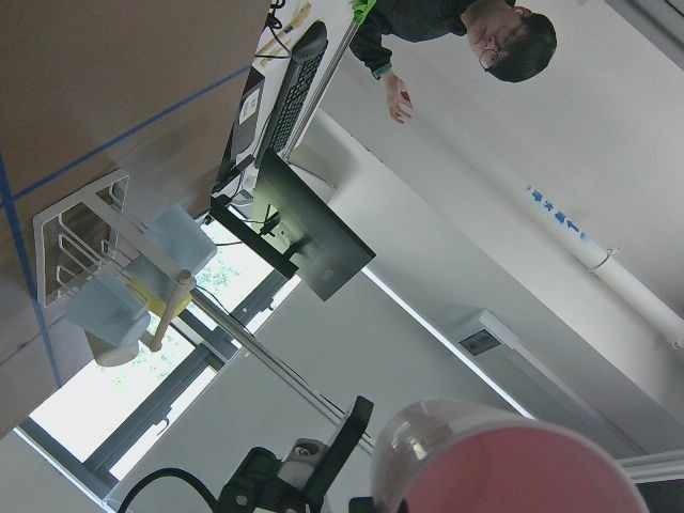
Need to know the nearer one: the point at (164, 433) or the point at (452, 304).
The point at (164, 433).

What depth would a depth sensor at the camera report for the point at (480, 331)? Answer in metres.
2.65 meters.

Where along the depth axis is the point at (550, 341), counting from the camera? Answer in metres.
2.52 meters.

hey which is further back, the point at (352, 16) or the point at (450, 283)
The point at (450, 283).

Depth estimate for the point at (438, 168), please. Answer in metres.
2.50 meters.

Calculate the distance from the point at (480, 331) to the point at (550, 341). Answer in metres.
0.35 meters.

